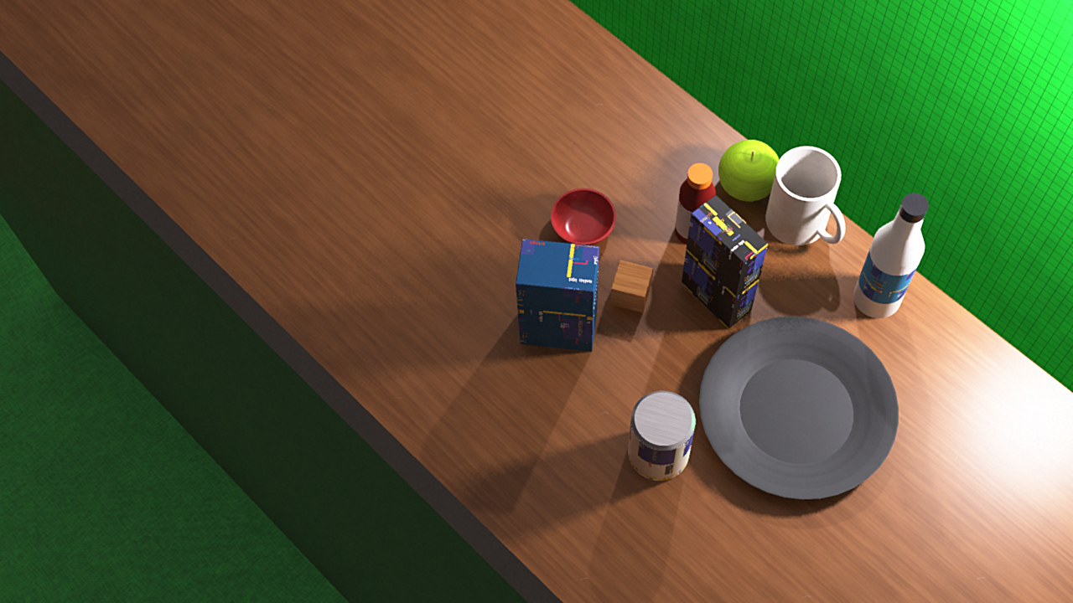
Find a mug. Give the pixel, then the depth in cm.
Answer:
[805, 182], 186.7 cm

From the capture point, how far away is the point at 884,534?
5.529 ft

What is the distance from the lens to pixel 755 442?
1737 millimetres

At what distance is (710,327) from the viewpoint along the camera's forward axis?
1814 mm

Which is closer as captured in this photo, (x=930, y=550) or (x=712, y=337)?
(x=930, y=550)

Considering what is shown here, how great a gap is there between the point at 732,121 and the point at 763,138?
0.074 meters

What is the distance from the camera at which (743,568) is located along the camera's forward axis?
167.1 centimetres

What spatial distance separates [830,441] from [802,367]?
10.3 centimetres

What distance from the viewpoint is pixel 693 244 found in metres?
1.736

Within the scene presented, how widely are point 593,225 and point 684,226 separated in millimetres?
124

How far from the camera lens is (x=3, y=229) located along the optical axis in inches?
111.61

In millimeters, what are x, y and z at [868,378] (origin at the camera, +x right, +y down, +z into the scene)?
(409, 95, 1762)

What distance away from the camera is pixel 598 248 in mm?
1681

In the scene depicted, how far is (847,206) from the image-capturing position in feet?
8.146

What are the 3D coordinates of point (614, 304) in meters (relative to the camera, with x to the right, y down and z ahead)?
(0.099, 0.004, 1.828)

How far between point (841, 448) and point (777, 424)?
0.266 ft

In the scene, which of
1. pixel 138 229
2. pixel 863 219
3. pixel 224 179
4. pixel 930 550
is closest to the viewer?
pixel 138 229

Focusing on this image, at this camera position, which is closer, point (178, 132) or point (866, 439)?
point (866, 439)

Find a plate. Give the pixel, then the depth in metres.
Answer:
(799,407), 1.757 metres
